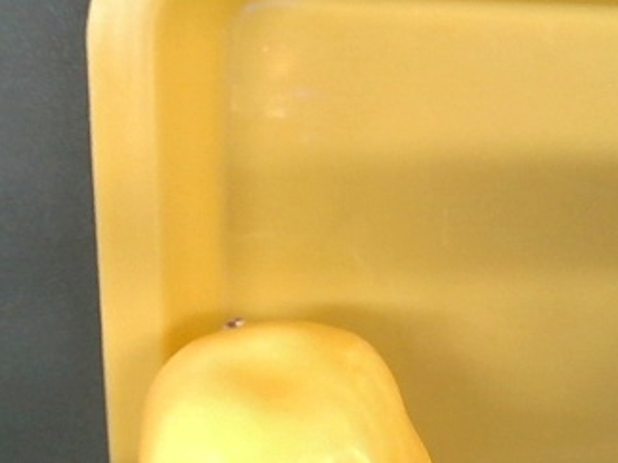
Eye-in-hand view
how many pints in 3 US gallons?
There are 24 pints in 3 US gallons.
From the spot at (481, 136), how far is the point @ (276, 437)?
9.3 cm
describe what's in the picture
A smooth, rounded yellow object with a small dark spot on its edge sits in the corner of a yellow tray on a dark surface.
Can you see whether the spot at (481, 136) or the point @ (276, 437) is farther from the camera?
The more distant is the spot at (481, 136).
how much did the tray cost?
Can't tell from the photo.
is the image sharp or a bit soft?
A bit soft and blurry.
